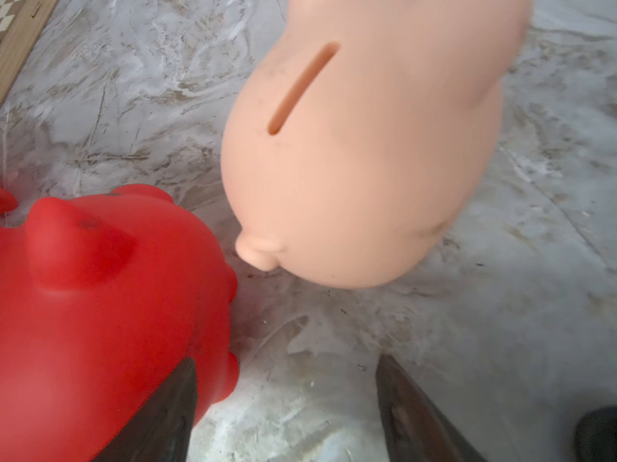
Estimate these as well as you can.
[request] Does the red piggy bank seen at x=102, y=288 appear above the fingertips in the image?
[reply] yes
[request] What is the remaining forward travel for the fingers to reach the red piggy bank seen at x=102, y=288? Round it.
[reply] 1 centimetre
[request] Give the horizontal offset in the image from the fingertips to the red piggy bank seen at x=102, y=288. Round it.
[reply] left: 6 centimetres
